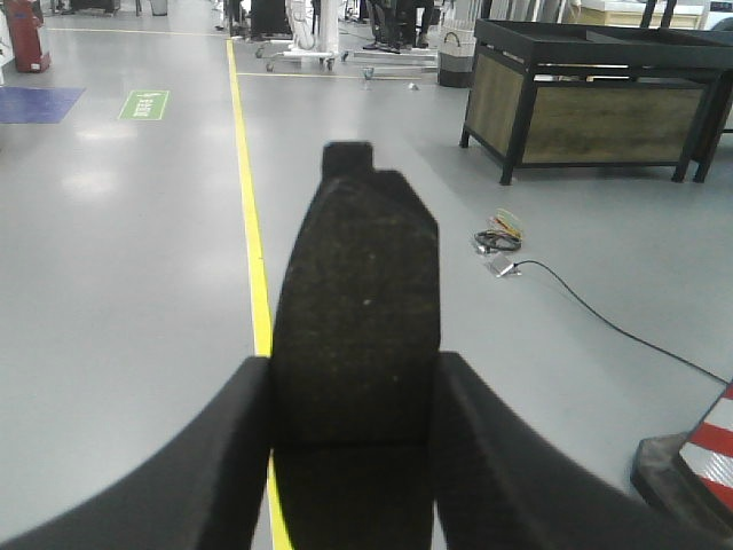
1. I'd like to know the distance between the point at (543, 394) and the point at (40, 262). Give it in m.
Roughly 1.73 m.
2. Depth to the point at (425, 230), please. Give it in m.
Depth: 0.12 m.
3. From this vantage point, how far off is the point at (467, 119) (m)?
About 3.41 m from the camera.
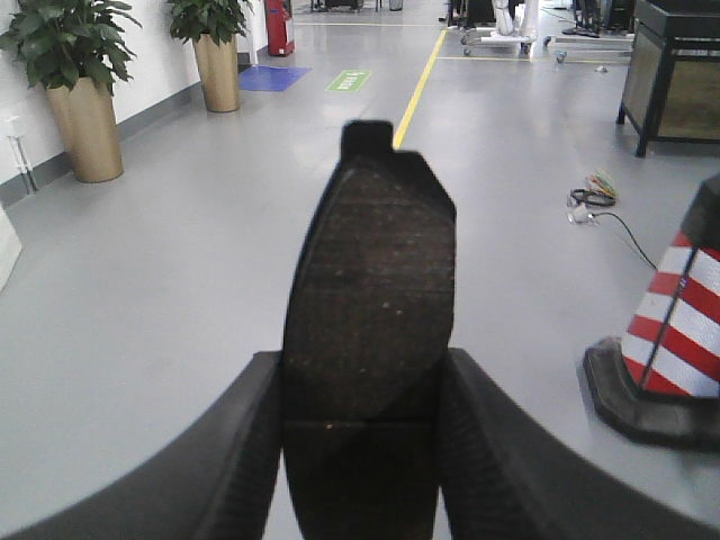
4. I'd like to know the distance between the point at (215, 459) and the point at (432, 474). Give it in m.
Roughly 0.05 m.
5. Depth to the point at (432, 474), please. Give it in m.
Depth: 0.12 m.
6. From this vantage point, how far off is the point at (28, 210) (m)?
About 2.62 m from the camera.
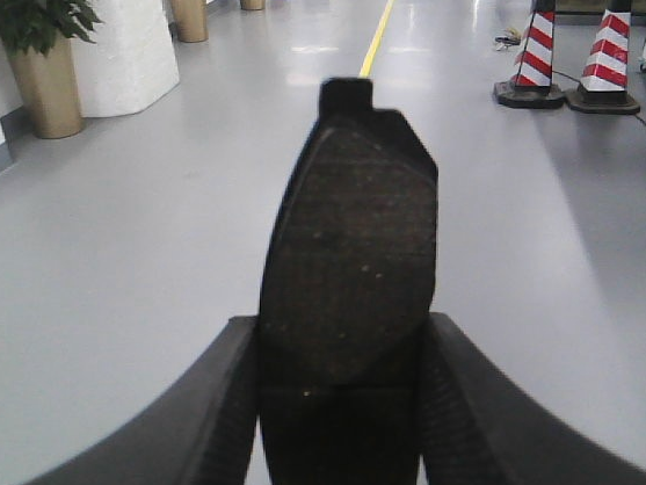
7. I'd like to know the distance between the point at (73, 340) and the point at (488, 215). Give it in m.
Roughly 1.50 m.
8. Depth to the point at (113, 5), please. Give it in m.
Depth: 2.86 m.
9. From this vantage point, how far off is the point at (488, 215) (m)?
About 2.21 m from the camera.
